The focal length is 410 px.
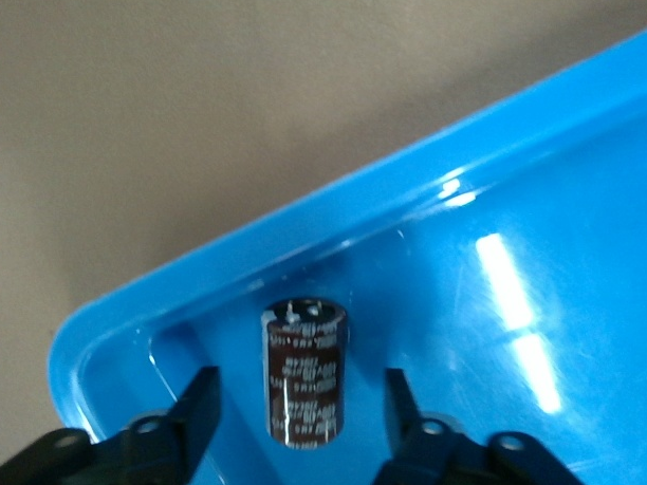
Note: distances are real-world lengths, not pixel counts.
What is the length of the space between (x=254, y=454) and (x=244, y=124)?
0.457ft

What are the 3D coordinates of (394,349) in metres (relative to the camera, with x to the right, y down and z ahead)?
(0.027, 0.041, 0.157)

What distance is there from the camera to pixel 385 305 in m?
0.153

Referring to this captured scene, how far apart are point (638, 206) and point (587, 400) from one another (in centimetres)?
7.4

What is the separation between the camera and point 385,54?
138 millimetres

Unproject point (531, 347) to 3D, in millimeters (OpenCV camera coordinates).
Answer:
(77, 39, 149)

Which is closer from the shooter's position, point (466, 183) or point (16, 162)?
point (466, 183)

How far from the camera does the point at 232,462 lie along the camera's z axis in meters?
0.180

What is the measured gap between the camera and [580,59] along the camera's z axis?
130 mm

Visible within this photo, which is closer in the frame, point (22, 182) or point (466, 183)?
point (466, 183)

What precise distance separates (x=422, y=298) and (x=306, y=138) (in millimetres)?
72

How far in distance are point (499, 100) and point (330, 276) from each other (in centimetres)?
8.4

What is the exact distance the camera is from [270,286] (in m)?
0.157

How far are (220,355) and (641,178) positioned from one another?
16.4 cm

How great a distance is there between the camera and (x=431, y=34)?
0.134 m

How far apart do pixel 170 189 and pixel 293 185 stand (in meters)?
0.048

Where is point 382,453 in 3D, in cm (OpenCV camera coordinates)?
(2.5, 8.8, 16.9)

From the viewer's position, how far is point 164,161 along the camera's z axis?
0.510 feet

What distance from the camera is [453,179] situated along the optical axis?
11.0cm

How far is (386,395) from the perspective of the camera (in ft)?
0.492
